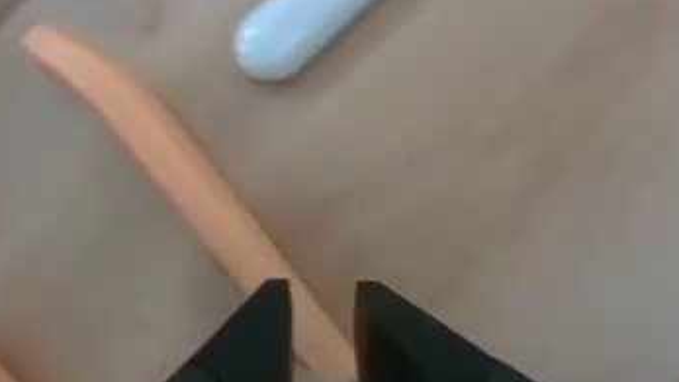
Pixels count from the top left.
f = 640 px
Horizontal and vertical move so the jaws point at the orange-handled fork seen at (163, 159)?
34 mm left; 14 mm up
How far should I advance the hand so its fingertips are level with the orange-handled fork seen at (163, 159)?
43 mm
